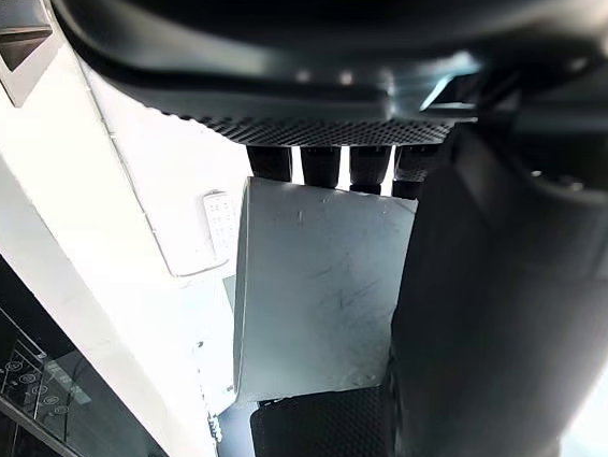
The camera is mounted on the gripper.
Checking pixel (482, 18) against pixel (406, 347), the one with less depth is pixel (482, 18).
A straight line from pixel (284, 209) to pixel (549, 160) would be 0.072 m long.
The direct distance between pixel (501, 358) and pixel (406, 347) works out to 0.022 m.
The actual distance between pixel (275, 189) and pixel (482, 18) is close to 0.074 m.
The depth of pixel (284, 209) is 0.102 m.
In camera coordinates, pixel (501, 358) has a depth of 0.047 m.
